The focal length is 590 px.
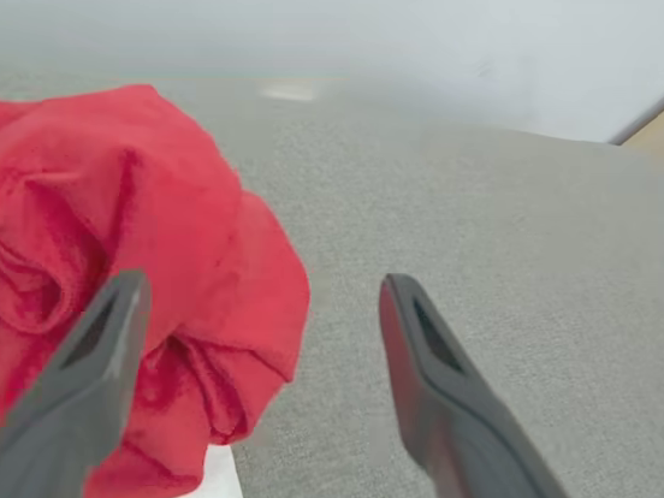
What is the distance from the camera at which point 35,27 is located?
52.5 cm

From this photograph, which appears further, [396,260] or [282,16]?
[282,16]

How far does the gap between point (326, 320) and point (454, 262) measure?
4.57 inches

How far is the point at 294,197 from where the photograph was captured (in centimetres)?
35.3

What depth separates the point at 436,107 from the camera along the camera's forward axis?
0.799 meters

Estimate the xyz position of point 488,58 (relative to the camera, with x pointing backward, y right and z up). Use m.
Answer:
(-0.751, 0.192, 0.236)

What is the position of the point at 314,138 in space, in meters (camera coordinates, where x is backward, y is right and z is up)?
(-0.399, -0.013, 0.074)

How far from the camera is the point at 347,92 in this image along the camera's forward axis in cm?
72.4

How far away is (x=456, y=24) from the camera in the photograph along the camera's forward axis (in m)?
0.689

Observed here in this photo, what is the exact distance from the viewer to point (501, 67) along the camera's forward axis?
2.539ft

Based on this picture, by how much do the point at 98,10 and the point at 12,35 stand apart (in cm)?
8.4

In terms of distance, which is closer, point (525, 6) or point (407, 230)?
point (407, 230)

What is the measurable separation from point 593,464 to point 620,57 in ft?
2.182

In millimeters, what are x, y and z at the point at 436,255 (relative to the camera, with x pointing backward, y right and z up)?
(-383, 65, -4)

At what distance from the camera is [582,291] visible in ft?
1.424

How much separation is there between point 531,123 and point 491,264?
55.3 centimetres

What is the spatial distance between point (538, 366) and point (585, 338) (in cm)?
5.8

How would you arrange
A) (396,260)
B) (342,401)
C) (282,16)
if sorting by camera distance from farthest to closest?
(282,16), (396,260), (342,401)

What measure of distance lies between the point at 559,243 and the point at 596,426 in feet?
0.498

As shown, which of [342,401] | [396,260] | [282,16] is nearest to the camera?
[342,401]

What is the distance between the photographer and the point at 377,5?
63.1 centimetres

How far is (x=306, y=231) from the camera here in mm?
339
